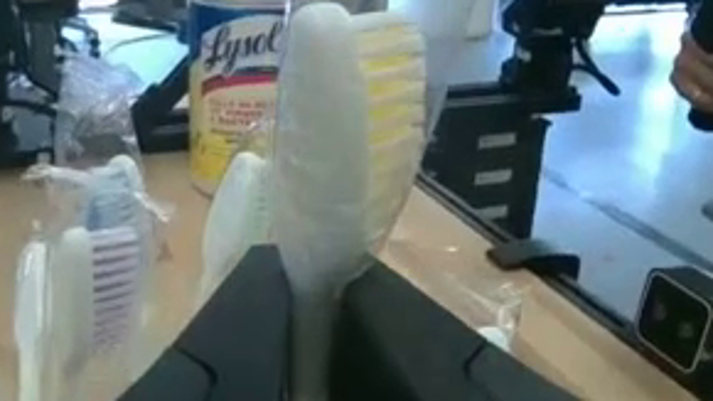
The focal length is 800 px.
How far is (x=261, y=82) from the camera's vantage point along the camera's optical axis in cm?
59.6

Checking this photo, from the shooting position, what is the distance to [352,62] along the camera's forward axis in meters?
0.089

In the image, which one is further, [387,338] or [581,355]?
[581,355]

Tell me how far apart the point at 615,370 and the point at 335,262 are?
0.369 m

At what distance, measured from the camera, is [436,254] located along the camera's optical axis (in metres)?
0.519

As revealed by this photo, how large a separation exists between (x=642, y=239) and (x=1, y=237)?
7.100 ft

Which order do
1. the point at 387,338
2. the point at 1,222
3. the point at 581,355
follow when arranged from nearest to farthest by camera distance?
the point at 387,338
the point at 581,355
the point at 1,222

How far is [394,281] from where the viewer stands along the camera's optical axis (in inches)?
3.73

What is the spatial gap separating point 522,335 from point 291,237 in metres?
0.376

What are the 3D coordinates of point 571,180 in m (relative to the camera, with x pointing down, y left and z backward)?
(-0.071, -0.689, -2.740)

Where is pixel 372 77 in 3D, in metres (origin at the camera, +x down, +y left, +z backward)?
(-0.014, -0.002, -0.091)

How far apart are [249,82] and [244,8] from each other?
5.6 cm

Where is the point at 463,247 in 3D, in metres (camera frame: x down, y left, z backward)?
(0.029, -0.066, -0.533)

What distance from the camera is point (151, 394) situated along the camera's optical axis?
0.213 feet

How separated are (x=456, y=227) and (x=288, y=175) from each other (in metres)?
0.472

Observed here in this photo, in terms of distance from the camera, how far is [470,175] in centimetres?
92.1

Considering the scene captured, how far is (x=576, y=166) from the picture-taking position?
2.855 meters

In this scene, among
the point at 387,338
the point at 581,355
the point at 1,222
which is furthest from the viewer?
the point at 1,222

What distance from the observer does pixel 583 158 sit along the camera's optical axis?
2932 mm

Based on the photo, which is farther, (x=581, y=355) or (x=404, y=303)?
(x=581, y=355)

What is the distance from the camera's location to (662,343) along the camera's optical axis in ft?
1.491

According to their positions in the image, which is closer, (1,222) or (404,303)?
(404,303)
